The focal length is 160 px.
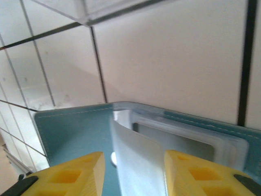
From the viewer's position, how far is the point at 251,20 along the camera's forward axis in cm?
6.8

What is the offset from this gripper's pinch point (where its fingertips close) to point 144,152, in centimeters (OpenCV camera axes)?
(0.7, -0.1, 1.1)

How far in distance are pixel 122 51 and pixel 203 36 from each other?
0.05 meters

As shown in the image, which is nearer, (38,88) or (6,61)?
(38,88)

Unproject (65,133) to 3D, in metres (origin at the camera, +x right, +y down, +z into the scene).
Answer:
(-0.049, 0.026, 0.121)

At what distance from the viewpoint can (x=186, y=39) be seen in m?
0.09

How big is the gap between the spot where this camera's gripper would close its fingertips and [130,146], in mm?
17

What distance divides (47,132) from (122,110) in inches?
2.31

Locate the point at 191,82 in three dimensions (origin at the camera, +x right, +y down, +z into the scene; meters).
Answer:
(0.035, -0.010, 0.092)

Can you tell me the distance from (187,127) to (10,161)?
681 millimetres

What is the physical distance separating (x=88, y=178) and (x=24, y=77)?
0.757ft

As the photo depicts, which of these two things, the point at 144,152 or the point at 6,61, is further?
the point at 6,61

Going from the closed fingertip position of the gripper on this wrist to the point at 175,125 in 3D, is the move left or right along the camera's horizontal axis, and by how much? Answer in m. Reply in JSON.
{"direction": "right", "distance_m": 0.026}

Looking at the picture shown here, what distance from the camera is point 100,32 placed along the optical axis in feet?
0.39

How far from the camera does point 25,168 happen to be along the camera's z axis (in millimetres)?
460

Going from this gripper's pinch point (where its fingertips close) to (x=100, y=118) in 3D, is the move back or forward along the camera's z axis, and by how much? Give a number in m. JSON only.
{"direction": "forward", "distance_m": 0.029}

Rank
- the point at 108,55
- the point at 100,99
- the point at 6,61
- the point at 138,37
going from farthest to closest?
the point at 6,61
the point at 100,99
the point at 108,55
the point at 138,37

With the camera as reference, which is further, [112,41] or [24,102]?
[24,102]

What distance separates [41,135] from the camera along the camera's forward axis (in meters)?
0.12

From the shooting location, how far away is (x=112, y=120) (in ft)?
0.40

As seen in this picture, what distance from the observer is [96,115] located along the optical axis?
0.12 m

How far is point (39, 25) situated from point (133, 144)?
15.6cm

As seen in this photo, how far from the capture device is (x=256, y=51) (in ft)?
0.23

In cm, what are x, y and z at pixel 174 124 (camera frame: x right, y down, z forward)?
(2.8, 1.6, 10.1)

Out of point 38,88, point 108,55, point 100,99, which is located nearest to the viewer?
point 108,55

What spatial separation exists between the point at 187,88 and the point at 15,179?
2.497ft

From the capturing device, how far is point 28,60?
20.6 centimetres
